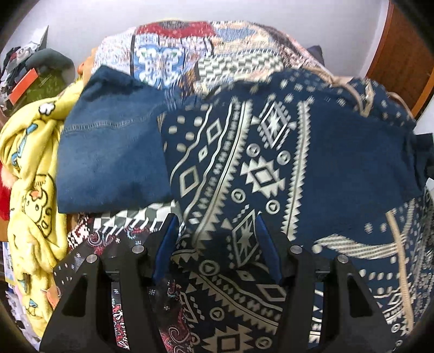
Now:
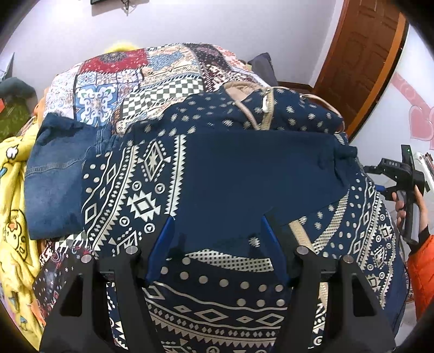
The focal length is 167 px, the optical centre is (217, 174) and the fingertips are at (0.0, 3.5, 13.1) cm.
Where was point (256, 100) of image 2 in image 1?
[360, 87]
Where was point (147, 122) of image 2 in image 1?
[253, 83]
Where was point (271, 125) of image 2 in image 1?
[369, 114]
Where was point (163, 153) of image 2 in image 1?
[287, 117]
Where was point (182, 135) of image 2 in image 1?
[306, 102]
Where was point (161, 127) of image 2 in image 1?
[269, 91]
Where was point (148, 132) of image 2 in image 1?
[254, 94]
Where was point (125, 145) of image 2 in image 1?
[229, 101]
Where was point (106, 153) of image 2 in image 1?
[202, 106]
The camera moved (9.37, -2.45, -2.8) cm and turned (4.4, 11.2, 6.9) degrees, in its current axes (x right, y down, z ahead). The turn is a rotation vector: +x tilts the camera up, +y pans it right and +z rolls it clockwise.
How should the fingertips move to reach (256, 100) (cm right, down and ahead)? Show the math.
In image 1: (360, 87)
Lens distortion: too large to triangulate
Estimated depth ≈ 21.0 cm
Right of the camera ≈ 5.4 cm
Down from the camera ≈ -10.2 cm
From the fingertips = (right, down, depth) − fingertips = (5.4, -10.2, 21.0) − (0.0, 3.5, 13.1) = (5.4, -13.7, 7.9) cm
Between the fingers? no
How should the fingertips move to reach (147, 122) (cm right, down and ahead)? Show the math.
In image 1: (253, 83)
Lens distortion: too large to triangulate
Estimated depth ≈ 21.6 cm
Right of the camera ≈ -10.0 cm
Down from the camera ≈ -7.4 cm
From the fingertips = (right, down, depth) − fingertips = (-10.0, -7.4, 21.6) − (0.0, 3.5, 13.1) = (-10.0, -10.9, 8.5) cm
Between the fingers? no
